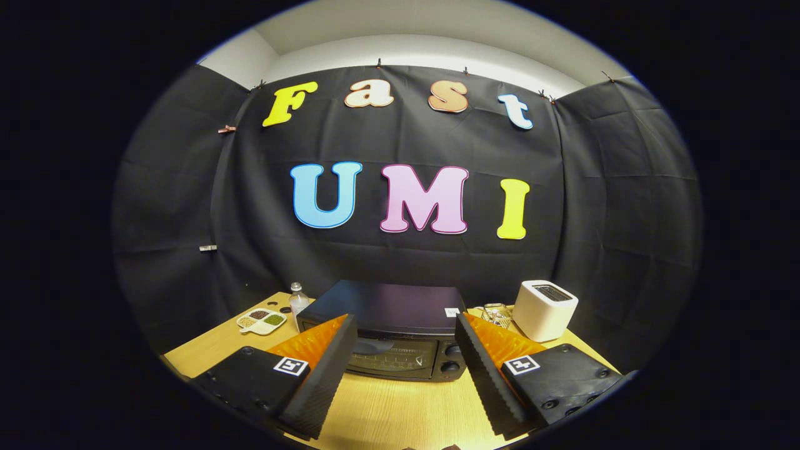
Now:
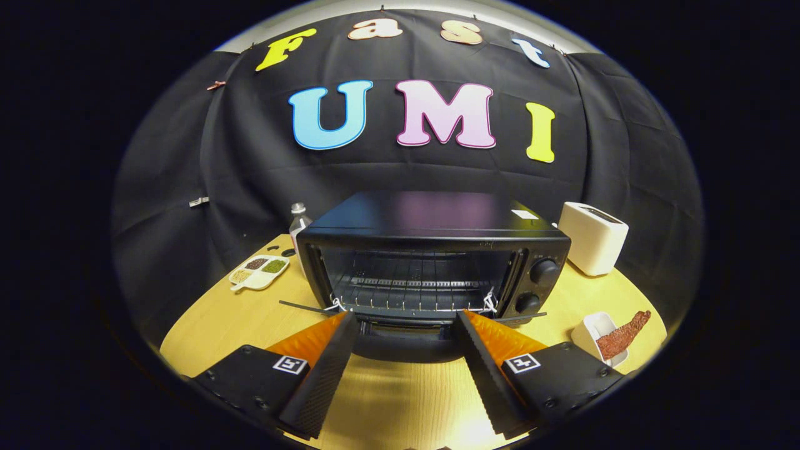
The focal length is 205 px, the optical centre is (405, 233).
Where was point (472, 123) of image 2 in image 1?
[446, 210]
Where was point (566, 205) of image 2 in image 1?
[522, 284]
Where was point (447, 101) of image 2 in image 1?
[425, 188]
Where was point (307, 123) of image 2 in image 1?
[306, 200]
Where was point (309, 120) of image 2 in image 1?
[307, 197]
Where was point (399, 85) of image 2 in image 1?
[384, 169]
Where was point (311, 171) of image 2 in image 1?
[307, 245]
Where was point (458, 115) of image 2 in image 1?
[434, 202]
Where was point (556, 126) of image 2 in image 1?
[530, 199]
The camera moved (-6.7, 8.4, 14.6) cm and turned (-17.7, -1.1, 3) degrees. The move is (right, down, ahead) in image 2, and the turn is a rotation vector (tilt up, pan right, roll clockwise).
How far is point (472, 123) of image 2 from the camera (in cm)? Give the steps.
In image 1: (446, 210)
Lens distortion: too large to triangulate
Depth: about 60.8 cm
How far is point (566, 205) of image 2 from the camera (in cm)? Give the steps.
In image 1: (522, 284)
Lens distortion: too large to triangulate
Depth: about 45.4 cm
